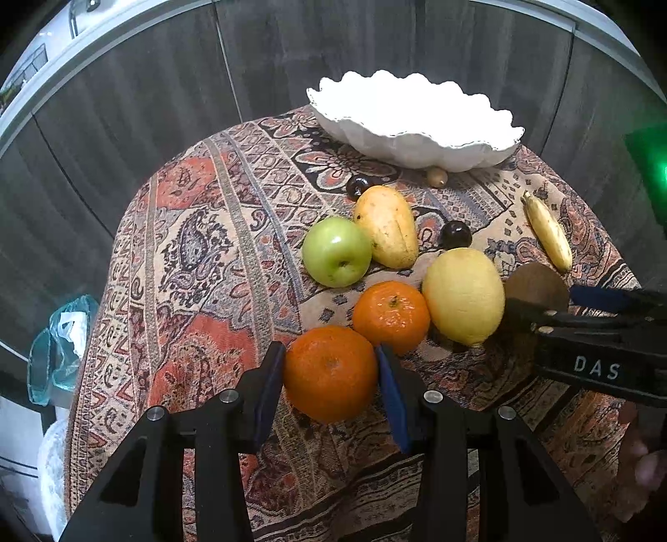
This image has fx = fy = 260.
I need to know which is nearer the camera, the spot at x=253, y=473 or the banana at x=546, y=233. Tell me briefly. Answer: The spot at x=253, y=473.
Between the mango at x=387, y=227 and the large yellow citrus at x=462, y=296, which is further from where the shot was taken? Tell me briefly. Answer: It would be the mango.
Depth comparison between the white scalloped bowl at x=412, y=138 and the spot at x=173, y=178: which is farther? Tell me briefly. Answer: The spot at x=173, y=178 is further away.
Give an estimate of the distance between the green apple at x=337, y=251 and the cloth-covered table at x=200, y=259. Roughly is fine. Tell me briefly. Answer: Around 130 mm, point to point.
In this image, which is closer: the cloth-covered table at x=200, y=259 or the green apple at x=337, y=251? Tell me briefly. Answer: Looks like the green apple.
